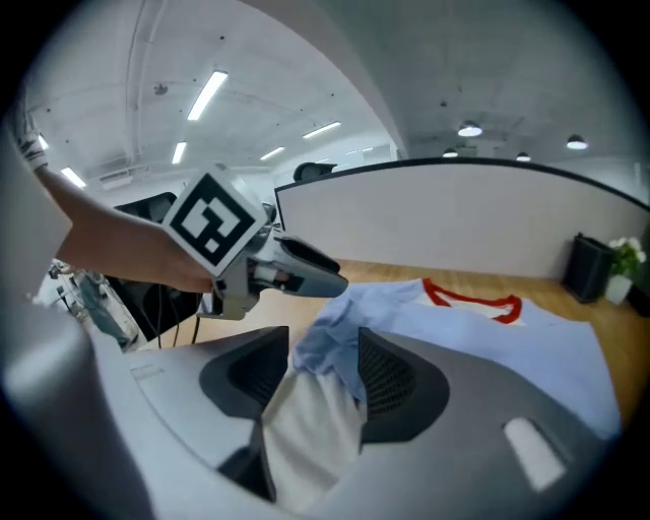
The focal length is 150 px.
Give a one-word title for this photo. Laundry
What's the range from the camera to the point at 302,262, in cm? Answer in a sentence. The range from the camera to the point at 302,262 is 16.0 cm.
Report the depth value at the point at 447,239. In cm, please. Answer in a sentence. The estimated depth of the point at 447,239 from the camera is 28.6 cm.
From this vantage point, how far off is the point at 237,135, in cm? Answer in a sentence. The photo places the point at 237,135 at a depth of 367.2 cm.
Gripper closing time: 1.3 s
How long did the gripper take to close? 1.3 seconds
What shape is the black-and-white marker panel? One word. Square
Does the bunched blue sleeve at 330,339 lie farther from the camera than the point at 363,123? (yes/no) No.
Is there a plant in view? Yes, there is a plant with white flowers on the right.
